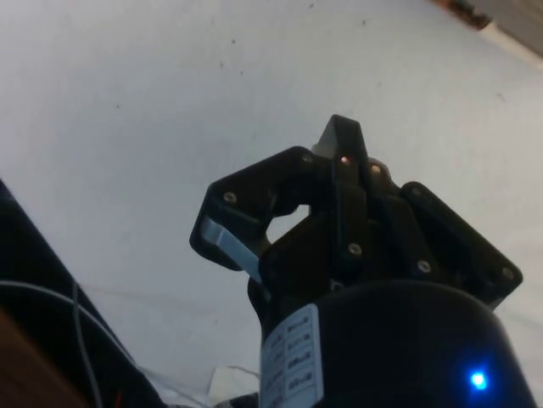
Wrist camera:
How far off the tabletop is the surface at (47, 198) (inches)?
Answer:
Relative to the tabletop, the height of the surface at (47, 198) is 0.0 inches.
